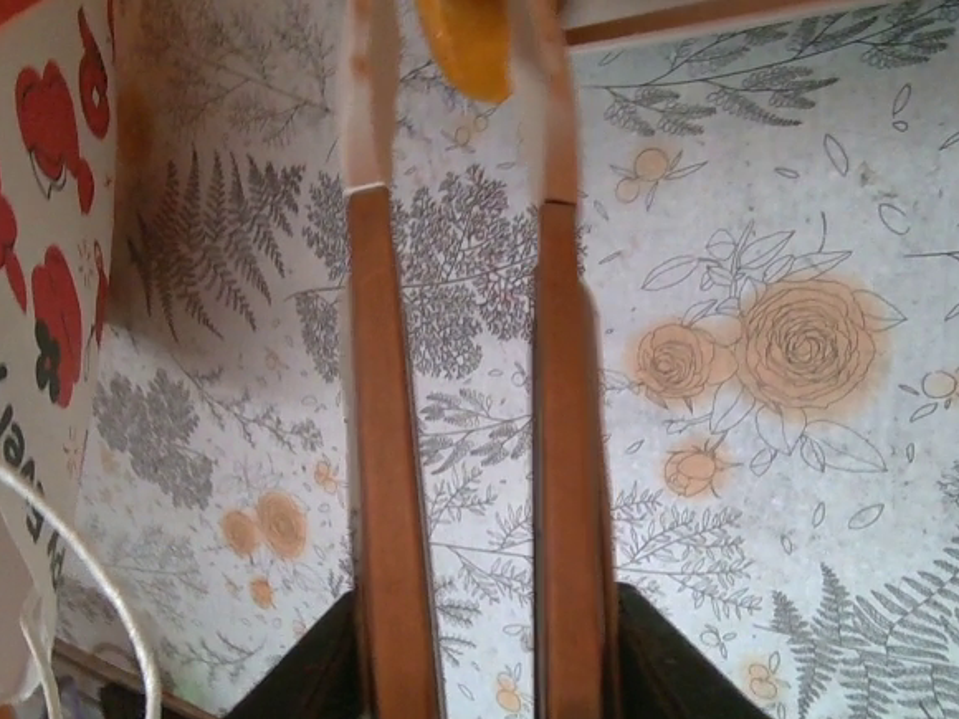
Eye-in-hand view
Q1. gripper to the paper bag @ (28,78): go left or go right? Reply in plain English.
A1. With the gripper as reference, the paper bag sits to the left.

Q2. How much more must the gripper move forward for its fingers to be level with the paper bag (millimeters)? Reply in plain English.
A2. The along-axis distance from the fingertips to the paper bag works out to 175mm.

Q3. Homework: in the wrist camera image, how far above or below the gripper axis is the paper bag (millimeters)? Reply in plain English.
A3. Seen from the wrist camera, the paper bag sits off the gripper axis vertically, at 72mm up.

